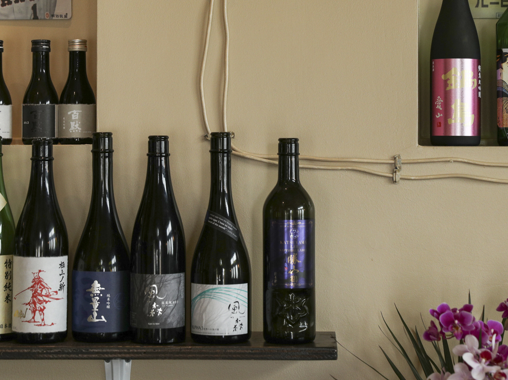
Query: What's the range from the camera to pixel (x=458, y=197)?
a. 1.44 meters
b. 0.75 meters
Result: a.
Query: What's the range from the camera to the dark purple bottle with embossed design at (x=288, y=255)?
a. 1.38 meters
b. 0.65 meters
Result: a.
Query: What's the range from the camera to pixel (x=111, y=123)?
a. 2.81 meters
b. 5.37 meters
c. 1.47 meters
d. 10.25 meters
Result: c.
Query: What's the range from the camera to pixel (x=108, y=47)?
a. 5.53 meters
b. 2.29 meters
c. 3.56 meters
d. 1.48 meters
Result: d.
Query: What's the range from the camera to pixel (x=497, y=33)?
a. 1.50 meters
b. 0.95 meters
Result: a.
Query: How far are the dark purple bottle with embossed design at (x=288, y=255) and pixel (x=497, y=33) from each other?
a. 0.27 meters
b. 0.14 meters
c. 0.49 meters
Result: c.
